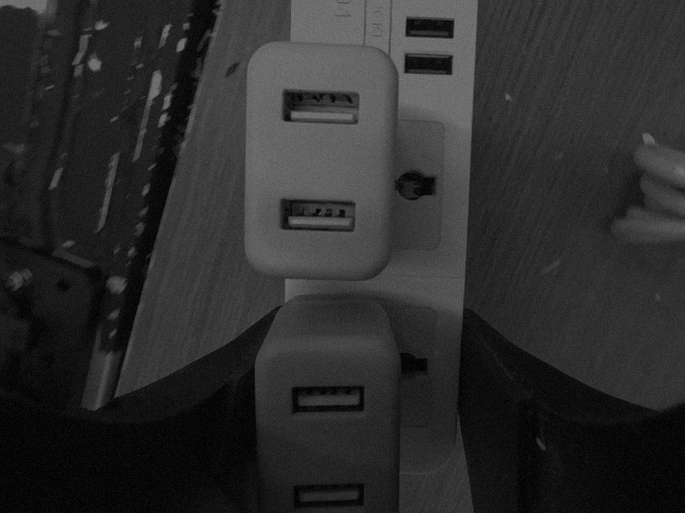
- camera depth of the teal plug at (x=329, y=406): 0.080 meters
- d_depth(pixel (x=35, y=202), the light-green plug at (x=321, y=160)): 0.154 meters
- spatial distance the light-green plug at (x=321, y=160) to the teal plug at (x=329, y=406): 0.042 meters
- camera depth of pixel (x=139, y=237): 0.230 meters
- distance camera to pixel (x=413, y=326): 0.122 meters
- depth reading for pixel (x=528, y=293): 0.206 meters
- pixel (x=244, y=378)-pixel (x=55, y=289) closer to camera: Pixel (x=244, y=378)
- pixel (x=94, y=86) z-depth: 0.218 meters
